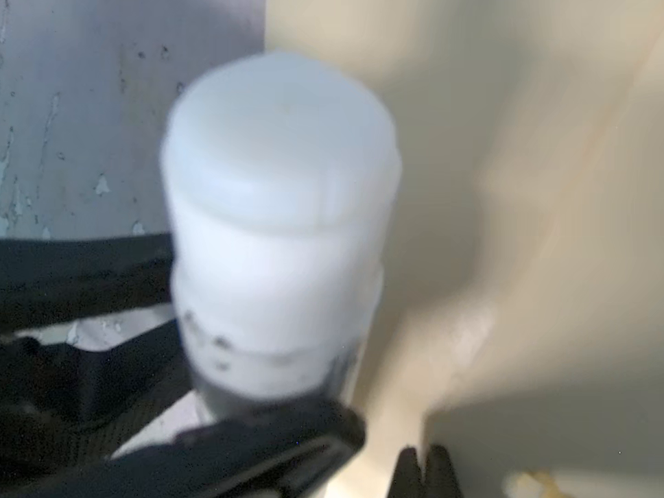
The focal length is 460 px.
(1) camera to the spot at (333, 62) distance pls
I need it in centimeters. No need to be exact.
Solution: 10 centimeters
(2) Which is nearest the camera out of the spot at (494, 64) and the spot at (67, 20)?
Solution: the spot at (494, 64)
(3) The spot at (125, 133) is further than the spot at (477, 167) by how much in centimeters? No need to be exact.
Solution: 8 centimeters
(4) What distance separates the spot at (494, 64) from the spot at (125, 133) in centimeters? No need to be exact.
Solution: 12 centimeters
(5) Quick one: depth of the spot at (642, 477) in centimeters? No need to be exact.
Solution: 7 centimeters
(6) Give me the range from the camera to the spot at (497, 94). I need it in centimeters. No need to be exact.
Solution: 8 centimeters
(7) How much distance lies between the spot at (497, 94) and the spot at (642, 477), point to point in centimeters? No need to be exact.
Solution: 6 centimeters
